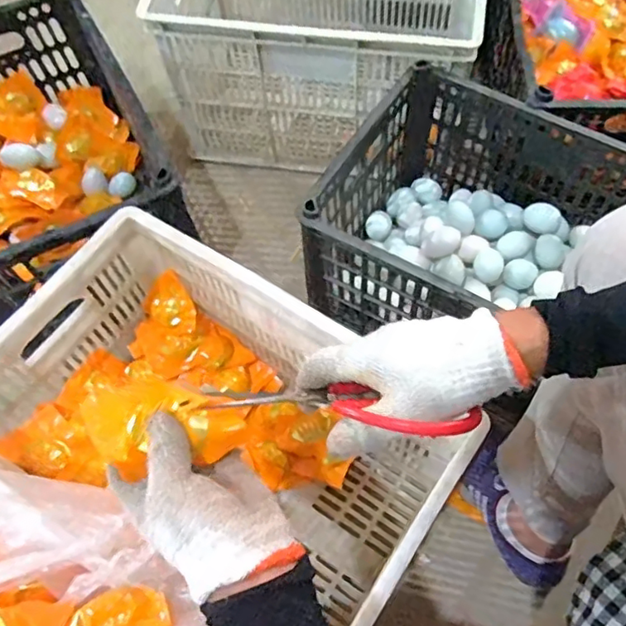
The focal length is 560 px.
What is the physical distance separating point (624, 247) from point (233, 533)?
1.049ft

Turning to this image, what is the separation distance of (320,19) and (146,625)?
3.456ft

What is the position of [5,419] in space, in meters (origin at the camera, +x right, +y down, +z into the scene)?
(-0.343, 0.123, 0.640)

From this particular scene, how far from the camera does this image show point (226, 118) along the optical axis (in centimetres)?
96.9

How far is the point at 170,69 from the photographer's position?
3.005 ft

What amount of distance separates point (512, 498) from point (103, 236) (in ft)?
1.791

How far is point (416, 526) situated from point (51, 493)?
32.3 centimetres

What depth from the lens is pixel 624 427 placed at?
0.391 m

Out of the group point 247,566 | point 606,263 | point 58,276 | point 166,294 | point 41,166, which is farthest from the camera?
point 41,166

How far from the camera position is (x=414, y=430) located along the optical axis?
1.123ft

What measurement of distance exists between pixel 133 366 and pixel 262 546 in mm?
465

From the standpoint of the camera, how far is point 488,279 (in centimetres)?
77.8

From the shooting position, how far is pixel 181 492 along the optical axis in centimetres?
31.3

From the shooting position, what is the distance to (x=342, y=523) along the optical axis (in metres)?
0.694

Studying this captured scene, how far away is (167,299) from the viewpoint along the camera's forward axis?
724mm

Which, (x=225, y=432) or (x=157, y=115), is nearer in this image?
(x=225, y=432)

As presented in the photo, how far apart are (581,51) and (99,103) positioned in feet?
2.527

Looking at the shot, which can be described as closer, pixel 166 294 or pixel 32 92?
pixel 166 294

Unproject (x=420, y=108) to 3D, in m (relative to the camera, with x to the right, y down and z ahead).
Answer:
(0.158, -0.290, 0.847)

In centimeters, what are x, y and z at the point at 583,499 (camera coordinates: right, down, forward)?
(26.1, 18.1, 51.1)

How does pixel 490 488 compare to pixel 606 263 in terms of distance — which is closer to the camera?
pixel 606 263

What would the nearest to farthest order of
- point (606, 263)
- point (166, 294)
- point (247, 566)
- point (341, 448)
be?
point (247, 566) < point (341, 448) < point (606, 263) < point (166, 294)

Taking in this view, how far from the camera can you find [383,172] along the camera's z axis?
87.2 centimetres
